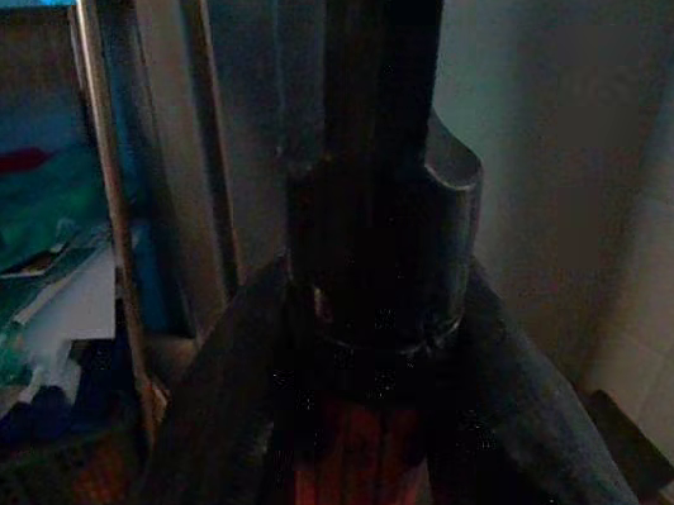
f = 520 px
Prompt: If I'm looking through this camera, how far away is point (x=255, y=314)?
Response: It's about 0.067 metres away.

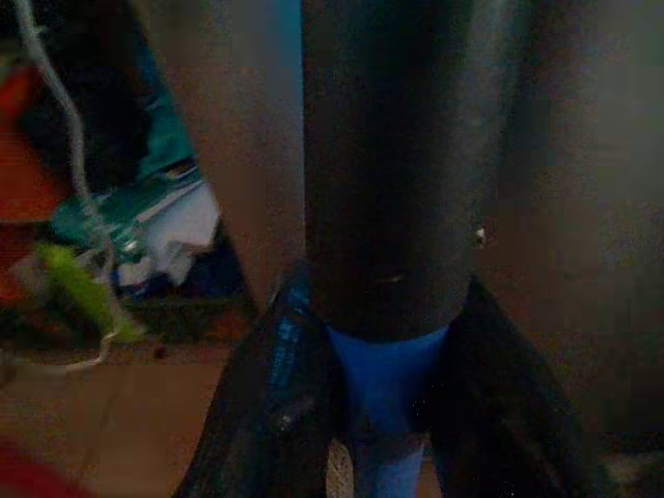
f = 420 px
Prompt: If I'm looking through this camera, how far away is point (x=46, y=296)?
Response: It's about 0.835 metres away.

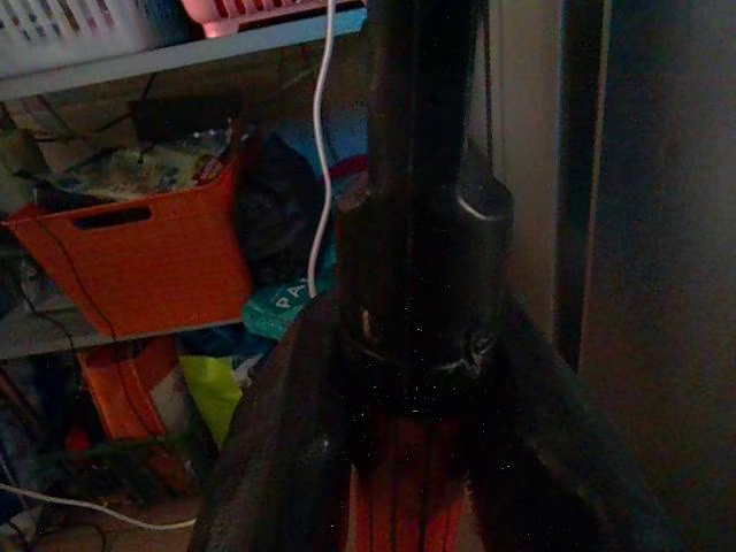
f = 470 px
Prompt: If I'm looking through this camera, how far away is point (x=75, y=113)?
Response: It's about 0.828 metres away.

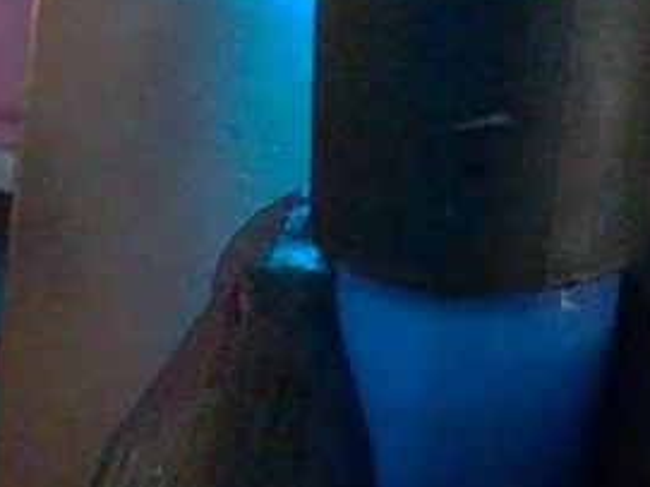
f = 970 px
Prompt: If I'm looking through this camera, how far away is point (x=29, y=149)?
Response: It's about 0.254 metres away.

